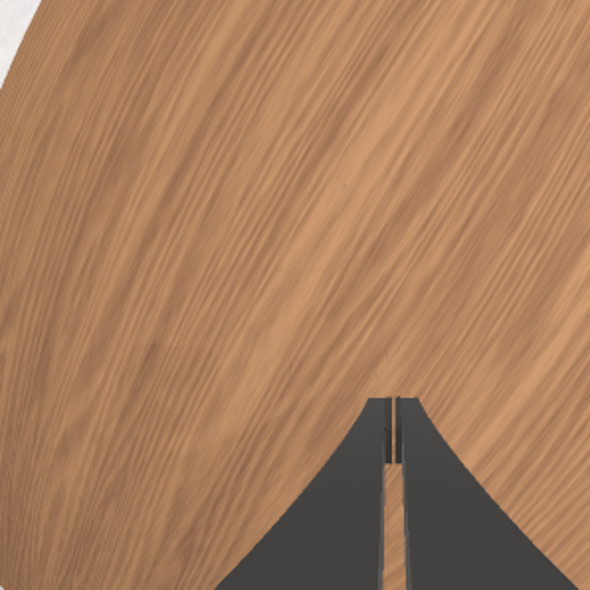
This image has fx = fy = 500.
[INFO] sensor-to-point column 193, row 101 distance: 19.8 centimeters
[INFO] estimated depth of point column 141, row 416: 23.8 centimeters
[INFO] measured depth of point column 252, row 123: 19.0 centimeters
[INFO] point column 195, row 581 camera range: 25.3 centimeters
